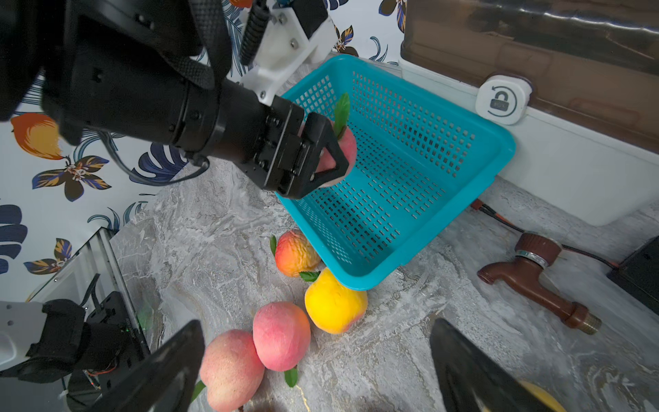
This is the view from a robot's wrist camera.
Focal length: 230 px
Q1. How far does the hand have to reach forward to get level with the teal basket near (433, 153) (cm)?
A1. 30.8 cm

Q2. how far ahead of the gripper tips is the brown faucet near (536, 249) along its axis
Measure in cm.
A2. 15.9 cm

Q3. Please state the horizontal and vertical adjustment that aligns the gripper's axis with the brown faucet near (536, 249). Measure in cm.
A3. right 25.5 cm, then down 8.1 cm

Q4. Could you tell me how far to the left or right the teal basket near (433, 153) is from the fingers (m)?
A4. right 0.184 m

